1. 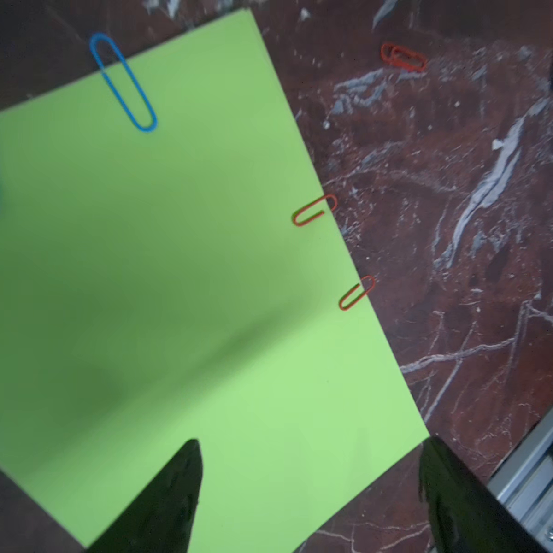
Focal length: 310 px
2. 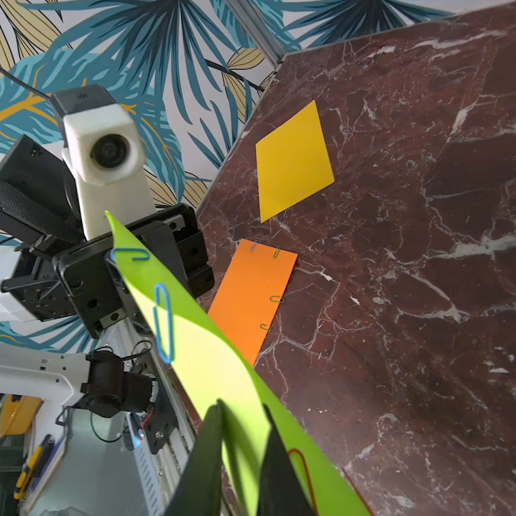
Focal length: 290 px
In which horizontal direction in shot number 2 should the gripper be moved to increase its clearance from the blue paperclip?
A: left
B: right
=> B
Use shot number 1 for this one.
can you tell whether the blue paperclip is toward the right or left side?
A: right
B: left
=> B
